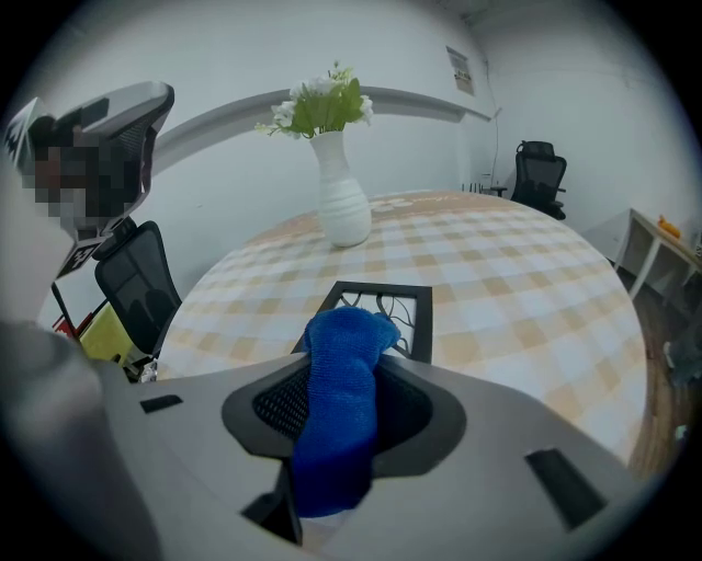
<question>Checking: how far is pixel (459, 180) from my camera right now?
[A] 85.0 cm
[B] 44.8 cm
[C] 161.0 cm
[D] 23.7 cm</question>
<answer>[C] 161.0 cm</answer>
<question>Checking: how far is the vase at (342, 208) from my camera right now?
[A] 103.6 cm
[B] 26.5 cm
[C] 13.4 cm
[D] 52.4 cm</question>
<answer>[B] 26.5 cm</answer>
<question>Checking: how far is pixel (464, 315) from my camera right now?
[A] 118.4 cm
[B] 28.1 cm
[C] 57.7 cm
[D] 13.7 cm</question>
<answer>[D] 13.7 cm</answer>
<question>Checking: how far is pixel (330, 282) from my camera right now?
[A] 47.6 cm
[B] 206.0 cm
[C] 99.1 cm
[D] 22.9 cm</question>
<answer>[D] 22.9 cm</answer>
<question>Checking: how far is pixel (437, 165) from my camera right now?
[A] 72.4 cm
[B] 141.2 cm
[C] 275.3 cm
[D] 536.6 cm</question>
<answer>[B] 141.2 cm</answer>
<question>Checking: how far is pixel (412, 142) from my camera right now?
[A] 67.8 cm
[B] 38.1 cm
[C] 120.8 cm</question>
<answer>[C] 120.8 cm</answer>
